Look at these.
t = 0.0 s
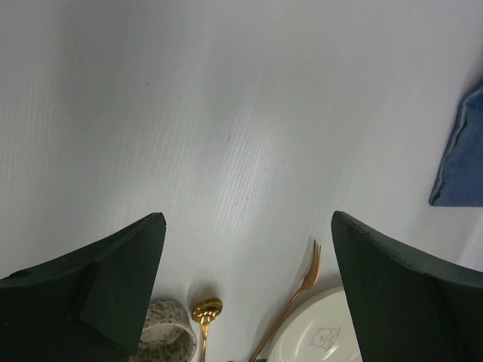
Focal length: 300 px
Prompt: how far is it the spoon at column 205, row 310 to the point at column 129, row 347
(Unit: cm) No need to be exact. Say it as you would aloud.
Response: Twenty-three centimetres

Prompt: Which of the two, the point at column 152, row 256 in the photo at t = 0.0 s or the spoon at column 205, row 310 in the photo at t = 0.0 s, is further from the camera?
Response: The spoon at column 205, row 310 in the photo at t = 0.0 s

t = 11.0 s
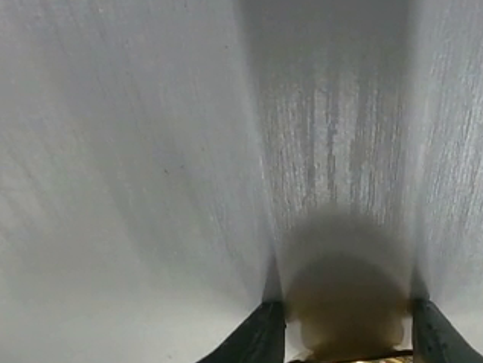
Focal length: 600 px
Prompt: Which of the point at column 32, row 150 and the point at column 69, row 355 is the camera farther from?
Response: The point at column 69, row 355

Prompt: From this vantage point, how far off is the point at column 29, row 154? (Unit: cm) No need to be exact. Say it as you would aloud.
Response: Eleven centimetres

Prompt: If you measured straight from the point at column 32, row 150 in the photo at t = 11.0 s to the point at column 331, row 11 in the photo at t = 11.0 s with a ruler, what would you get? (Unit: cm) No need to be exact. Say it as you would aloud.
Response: Six centimetres

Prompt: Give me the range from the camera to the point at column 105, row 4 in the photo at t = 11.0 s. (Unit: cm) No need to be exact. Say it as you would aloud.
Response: Eight centimetres

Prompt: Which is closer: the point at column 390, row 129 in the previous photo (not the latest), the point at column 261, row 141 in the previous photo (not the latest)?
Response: The point at column 261, row 141 in the previous photo (not the latest)

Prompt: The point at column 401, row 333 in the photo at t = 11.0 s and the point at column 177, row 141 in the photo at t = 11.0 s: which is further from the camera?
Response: The point at column 401, row 333 in the photo at t = 11.0 s

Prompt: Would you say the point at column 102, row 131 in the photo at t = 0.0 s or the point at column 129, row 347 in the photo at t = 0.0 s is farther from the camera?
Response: The point at column 102, row 131 in the photo at t = 0.0 s

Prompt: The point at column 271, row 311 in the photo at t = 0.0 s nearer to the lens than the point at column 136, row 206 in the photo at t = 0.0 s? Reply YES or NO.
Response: NO

